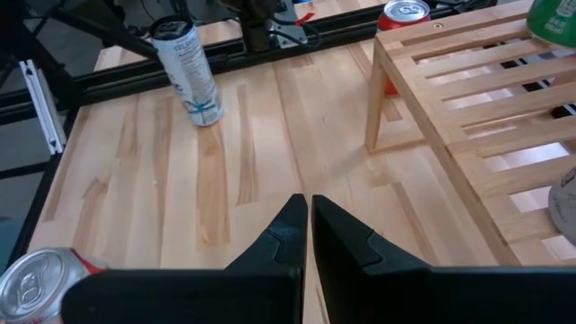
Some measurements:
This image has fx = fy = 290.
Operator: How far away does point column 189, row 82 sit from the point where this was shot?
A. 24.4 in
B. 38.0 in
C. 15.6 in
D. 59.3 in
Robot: C
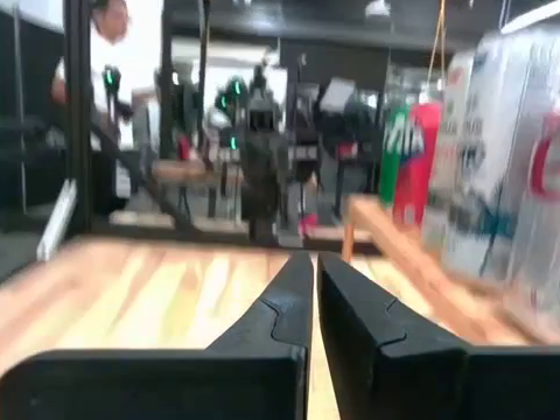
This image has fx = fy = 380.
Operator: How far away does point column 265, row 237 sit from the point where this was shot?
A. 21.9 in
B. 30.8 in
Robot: B
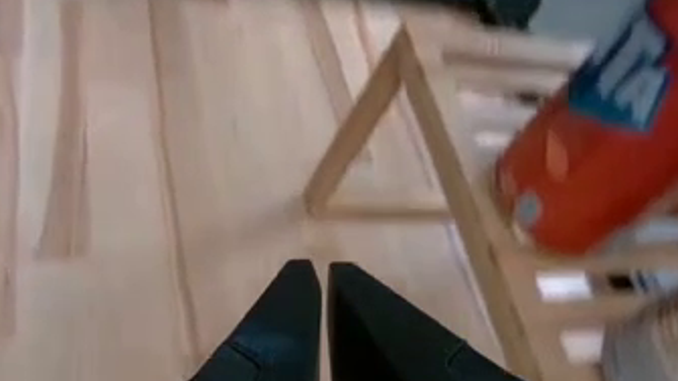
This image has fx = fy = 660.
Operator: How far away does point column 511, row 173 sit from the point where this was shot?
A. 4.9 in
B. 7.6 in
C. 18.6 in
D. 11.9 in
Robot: D
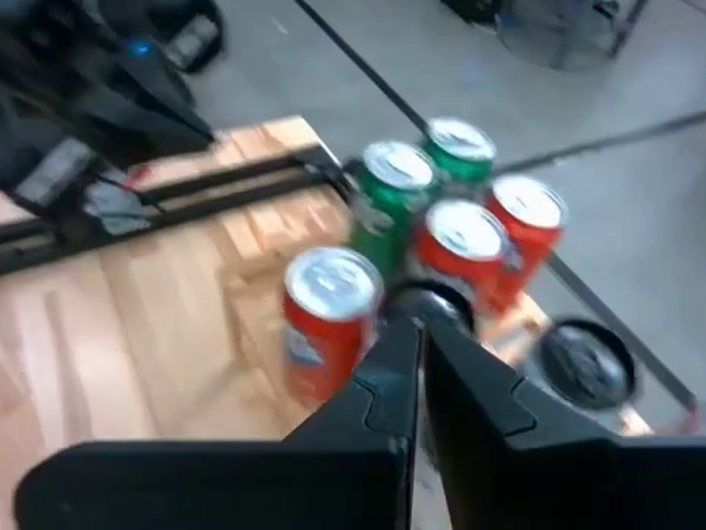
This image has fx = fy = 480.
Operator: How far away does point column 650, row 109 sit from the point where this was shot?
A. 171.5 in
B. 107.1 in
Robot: B
